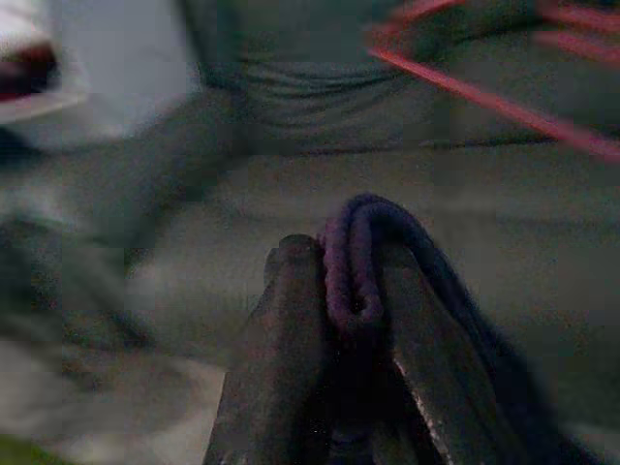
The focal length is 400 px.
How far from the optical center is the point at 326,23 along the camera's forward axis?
865mm

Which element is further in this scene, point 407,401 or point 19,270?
point 19,270

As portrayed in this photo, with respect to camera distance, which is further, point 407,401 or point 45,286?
point 45,286

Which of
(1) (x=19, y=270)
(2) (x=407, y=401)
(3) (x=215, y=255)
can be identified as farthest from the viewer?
(1) (x=19, y=270)

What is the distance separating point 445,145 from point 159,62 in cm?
65.9

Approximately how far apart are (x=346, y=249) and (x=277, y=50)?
0.955 meters

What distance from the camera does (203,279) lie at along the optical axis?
0.673m

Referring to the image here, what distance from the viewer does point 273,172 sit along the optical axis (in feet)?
2.915

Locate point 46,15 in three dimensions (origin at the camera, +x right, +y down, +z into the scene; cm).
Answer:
(-46.4, -37.5, 68.0)

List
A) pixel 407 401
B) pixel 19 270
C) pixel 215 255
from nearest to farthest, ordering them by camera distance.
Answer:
pixel 407 401 → pixel 215 255 → pixel 19 270

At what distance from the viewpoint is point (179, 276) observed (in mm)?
694

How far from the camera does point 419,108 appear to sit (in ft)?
2.957

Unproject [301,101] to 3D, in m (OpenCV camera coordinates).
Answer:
(-0.027, -0.308, 0.929)

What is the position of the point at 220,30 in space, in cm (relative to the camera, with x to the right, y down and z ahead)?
(-22.9, -49.6, 96.3)

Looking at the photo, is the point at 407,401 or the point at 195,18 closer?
the point at 407,401

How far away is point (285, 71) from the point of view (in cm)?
92.7

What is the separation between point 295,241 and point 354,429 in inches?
1.46

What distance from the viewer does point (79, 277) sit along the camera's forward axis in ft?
2.796

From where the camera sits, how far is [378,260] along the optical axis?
2.96 inches

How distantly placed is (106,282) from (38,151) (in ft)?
1.110

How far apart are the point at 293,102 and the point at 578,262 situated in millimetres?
675

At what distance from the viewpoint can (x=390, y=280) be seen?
0.070 m

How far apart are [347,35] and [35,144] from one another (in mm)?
752
